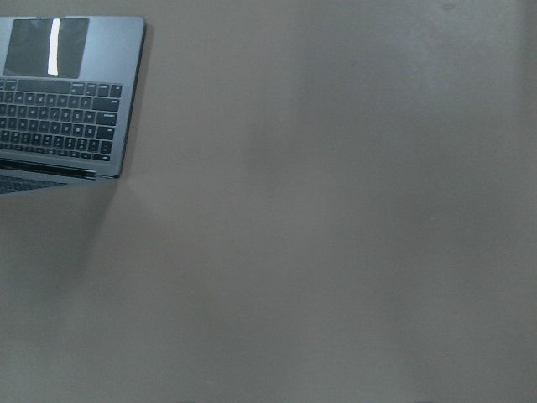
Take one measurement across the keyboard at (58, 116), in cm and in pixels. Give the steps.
Real span: about 10.4 cm
Opposite edges: (55, 156), (61, 80)
Apparent span = sqrt((61 - 55)^2 + (156 - 80)^2) = 76 px
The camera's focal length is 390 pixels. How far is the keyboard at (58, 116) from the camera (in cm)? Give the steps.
Distance from the camera = focal length * real span / apparent span = 390 * 10.4 / 76 = 53.4 cm
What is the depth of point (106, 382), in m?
0.476
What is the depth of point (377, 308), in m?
0.398
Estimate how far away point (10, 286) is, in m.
0.531
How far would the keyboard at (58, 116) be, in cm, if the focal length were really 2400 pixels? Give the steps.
Distance from the camera = focal length * real span / apparent span = 2400 * 10.4 / 76 = 328.4 cm
